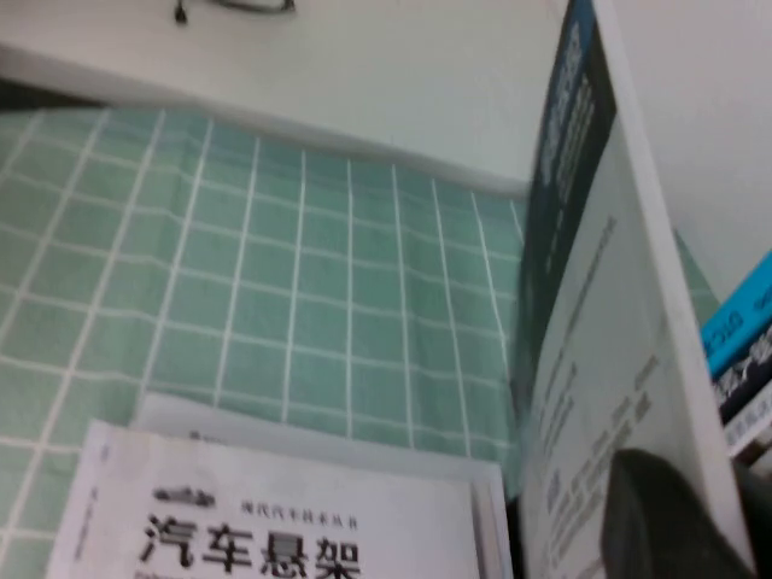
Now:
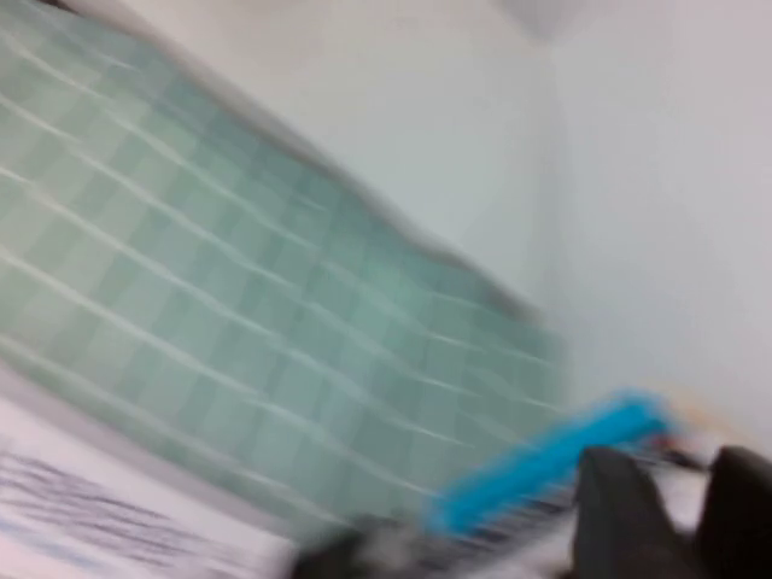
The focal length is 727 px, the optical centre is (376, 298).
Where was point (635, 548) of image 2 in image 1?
on the gripper
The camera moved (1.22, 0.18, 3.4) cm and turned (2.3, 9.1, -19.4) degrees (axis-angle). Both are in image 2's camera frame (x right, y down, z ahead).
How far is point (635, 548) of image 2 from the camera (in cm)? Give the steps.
Match in image 1: it moves with the camera, so can't triangulate
Depth by eye ≈ 8.2 cm
